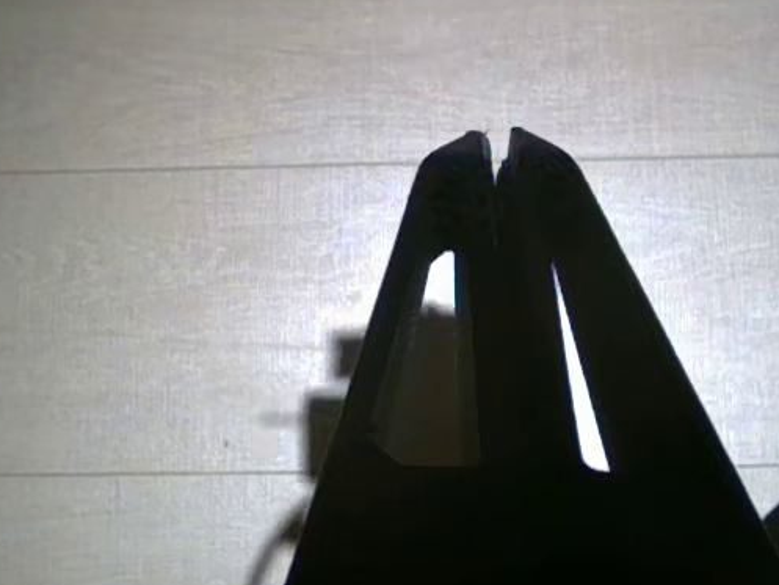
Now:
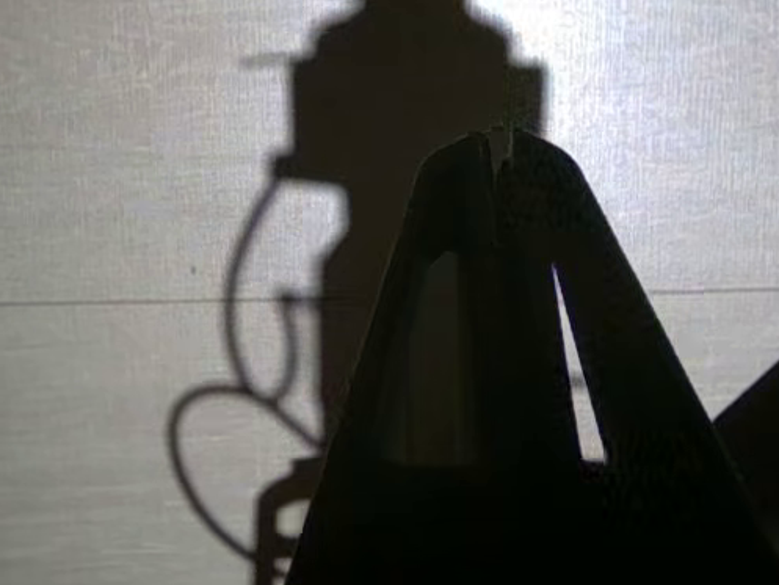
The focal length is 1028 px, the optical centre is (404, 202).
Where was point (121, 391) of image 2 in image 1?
[153, 558]
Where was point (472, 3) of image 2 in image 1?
hidden
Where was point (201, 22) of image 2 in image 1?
[247, 232]
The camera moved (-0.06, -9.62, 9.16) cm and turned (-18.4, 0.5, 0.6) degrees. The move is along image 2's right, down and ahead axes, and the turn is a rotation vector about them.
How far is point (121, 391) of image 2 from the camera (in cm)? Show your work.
Same point in image 1: (153, 558)
Lens distortion: small
With the camera's turn undone = (153, 558) rotated by (18.4, -0.5, -0.6) degrees = (159, 217)
Disparity in y = 217 - 391 = -174 px
Pixels from centre = 217 - 202 = 15 px
Depth = (focal length × move down - pixels from centre × move ahead) / disparity = (1028 × (-9.62) - 15 × 9.16) / (-174) = (-9889.36 - 137.4) / (-174) = -10026.76 / (-174) = 57.6 cm
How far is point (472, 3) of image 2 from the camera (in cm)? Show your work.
Same point in image 1: hidden, so can't triangulate
Depth ≈ 54.5 cm
